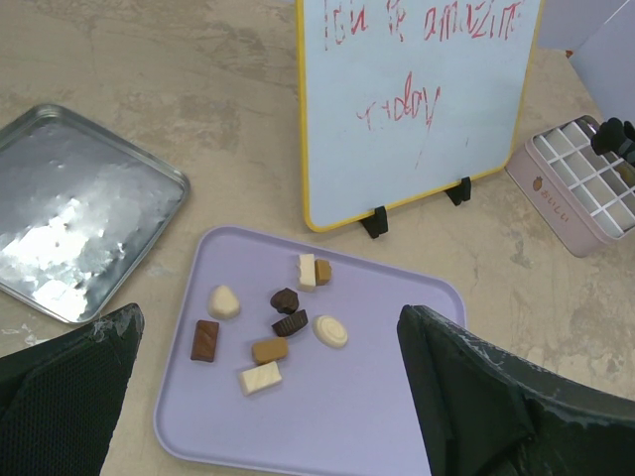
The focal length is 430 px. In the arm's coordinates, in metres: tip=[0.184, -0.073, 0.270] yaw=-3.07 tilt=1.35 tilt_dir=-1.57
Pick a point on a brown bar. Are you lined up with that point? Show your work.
Brown bar: at (203, 351)
Going straight down, the gripper lands at: (207, 413)
Offset right in the picture ≈ -0.010 m
Offset up in the picture ≈ 0.049 m
Picture right, in the arm's axes = (cos(yaw), sin(yaw)) = (cos(-3.07), sin(-3.07)) = (-0.997, -0.072)
Picture up, in the arm's axes = (-sin(yaw), cos(yaw)) = (0.072, -0.997)
Move = offset right × picture right + offset up × picture up = -0.010 × (-0.997, -0.072) + 0.049 × (0.072, -0.997) = (0.013, -0.048) m
Goal = tip + move = (0.184, -0.073) + (0.013, -0.048) = (0.197, -0.121) m
Distance to move = √(0.013² + (-0.048)²) = 0.050 m
Lined up (within 0.02 m)? 0.050 ≥ 0.02, so no
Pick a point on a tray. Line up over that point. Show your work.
Tray: at (49, 208)
Going straight down, the gripper lands at: (207, 413)
Offset right in the picture ≈ -0.168 m
Offset up in the picture ≈ 0.173 m
Picture right, in the arm's axes = (cos(yaw), sin(yaw)) = (cos(-3.07), sin(-3.07)) = (-0.997, -0.072)
Picture up, in the arm's axes = (-sin(yaw), cos(yaw)) = (0.072, -0.997)
Move = offset right × picture right + offset up × picture up = -0.168 × (-0.997, -0.072) + 0.173 × (0.072, -0.997) = (0.180, -0.160) m
Goal = tip + move = (0.184, -0.073) + (0.180, -0.160) = (0.364, -0.233) m
Distance to move = √(0.180² + (-0.160)²) = 0.241 m
Already lined up (within 0.02 m)? 0.241 ≥ 0.02, so no
